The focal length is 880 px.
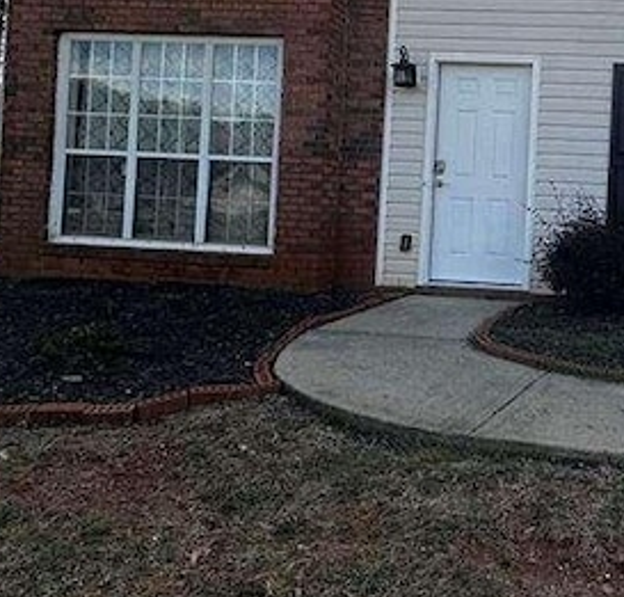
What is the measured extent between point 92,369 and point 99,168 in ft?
12.0

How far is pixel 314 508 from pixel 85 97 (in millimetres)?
6163

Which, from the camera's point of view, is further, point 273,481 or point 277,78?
point 277,78

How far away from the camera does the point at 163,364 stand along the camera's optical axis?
19.0 ft

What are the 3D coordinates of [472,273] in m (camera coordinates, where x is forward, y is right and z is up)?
(8.43, 1.56, 0.25)

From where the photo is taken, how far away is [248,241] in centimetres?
846

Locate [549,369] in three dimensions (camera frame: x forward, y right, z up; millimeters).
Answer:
(5575, 1534, -451)

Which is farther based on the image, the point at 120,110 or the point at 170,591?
the point at 120,110

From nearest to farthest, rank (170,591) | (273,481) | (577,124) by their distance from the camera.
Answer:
1. (170,591)
2. (273,481)
3. (577,124)

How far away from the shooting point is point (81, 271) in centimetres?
887

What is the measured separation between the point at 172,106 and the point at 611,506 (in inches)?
243

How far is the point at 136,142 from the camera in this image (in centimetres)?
865

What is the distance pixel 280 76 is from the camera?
8148 mm

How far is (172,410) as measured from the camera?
5019mm

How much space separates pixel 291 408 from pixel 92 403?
3.51 ft

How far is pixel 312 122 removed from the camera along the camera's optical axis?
317 inches

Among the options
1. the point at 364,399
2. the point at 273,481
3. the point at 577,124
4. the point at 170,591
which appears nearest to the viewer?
the point at 170,591

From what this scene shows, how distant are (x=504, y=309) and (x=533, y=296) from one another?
75 centimetres

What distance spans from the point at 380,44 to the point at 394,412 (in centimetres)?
477

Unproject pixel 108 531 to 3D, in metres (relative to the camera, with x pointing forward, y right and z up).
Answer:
(3.69, -0.76, -0.88)

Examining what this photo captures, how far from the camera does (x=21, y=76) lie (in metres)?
8.78

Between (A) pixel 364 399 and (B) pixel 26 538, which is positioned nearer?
(B) pixel 26 538

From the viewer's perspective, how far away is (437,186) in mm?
8404
